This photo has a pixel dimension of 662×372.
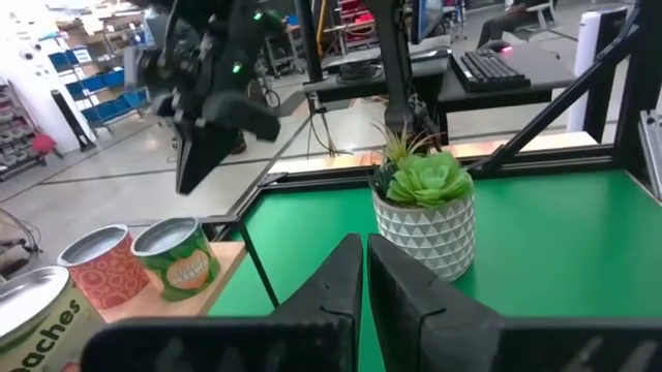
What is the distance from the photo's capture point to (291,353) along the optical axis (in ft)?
0.117

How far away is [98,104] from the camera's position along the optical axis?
5.067 metres

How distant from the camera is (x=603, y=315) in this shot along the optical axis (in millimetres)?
369

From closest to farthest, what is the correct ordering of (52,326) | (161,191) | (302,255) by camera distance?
1. (52,326)
2. (302,255)
3. (161,191)

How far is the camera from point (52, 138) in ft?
15.736

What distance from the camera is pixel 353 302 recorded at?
63 mm

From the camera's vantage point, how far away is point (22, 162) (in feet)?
15.003

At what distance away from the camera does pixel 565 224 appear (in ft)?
1.658

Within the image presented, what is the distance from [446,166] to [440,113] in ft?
2.178

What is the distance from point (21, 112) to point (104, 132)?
0.989m

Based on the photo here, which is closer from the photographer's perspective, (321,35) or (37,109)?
(321,35)

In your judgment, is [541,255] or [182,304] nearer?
[182,304]

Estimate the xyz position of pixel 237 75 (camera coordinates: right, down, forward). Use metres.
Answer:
(-0.095, -0.111, 0.328)

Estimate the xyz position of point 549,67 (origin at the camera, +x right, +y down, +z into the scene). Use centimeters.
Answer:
(65.6, -37.1, 101.1)

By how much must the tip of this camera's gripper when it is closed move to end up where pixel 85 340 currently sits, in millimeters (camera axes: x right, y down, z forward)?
(-168, 77, 101)

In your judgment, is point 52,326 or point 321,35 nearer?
point 52,326

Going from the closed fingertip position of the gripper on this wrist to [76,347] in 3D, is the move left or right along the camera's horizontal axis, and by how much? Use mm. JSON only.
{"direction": "left", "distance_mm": 170}

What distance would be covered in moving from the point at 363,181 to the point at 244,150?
3265 millimetres

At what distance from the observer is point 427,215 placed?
39.6 centimetres

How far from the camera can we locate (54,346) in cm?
19.4

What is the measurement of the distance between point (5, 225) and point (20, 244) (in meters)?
0.268

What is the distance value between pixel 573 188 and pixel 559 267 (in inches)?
8.23

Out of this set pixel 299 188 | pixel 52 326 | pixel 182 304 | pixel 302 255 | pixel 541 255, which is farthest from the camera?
pixel 299 188

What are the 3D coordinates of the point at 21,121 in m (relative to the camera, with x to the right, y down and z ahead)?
(-4.270, -0.928, 4.532)

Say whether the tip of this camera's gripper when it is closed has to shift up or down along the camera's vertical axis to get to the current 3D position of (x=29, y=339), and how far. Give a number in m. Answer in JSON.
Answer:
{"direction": "down", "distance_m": 0.064}

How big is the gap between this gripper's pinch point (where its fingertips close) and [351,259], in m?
0.027

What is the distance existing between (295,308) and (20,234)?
3.796 metres
